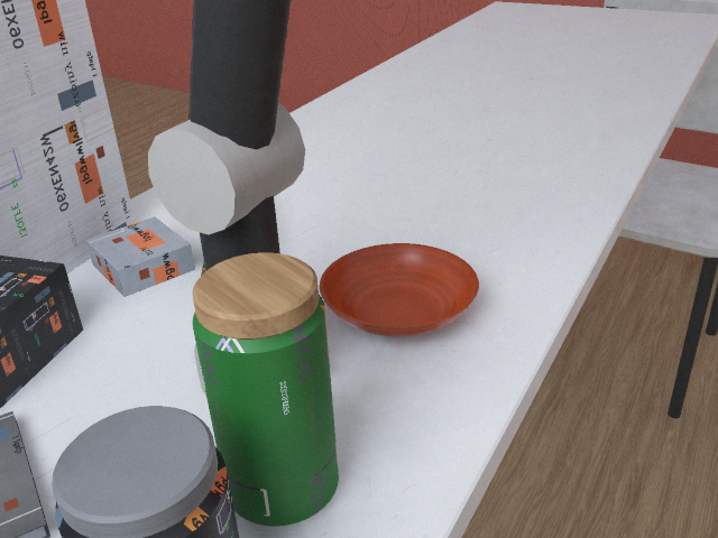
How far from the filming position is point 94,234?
28.60 inches

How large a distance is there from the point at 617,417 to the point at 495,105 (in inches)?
36.91

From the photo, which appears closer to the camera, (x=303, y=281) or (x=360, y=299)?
(x=303, y=281)

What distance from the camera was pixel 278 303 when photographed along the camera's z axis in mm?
360

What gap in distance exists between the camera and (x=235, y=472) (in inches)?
16.17

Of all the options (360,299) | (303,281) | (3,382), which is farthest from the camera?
(360,299)

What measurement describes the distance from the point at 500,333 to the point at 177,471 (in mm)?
339

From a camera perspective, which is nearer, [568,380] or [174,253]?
[174,253]

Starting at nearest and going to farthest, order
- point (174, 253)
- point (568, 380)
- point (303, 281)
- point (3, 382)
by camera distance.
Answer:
point (303, 281) → point (3, 382) → point (174, 253) → point (568, 380)

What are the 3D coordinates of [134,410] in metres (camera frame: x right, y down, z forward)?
(-0.109, 0.069, 0.349)

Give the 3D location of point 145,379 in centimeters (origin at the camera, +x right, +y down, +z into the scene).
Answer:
(-16.6, 8.6, 55.7)

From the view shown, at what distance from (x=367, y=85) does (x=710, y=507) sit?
3.551 ft

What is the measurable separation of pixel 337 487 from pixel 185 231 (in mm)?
405

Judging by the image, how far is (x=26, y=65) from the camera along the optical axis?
0.616 meters

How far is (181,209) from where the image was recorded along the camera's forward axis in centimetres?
45.3

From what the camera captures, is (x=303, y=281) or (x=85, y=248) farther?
(x=85, y=248)

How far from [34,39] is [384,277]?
367mm

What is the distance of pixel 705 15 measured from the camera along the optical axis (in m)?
1.534

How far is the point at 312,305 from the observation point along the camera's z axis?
37.2 centimetres

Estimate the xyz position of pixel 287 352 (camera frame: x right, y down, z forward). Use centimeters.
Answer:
(-3.6, 4.2, 36.4)

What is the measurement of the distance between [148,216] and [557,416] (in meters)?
1.207

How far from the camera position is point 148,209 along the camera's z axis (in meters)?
0.822

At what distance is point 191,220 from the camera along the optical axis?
45.3cm
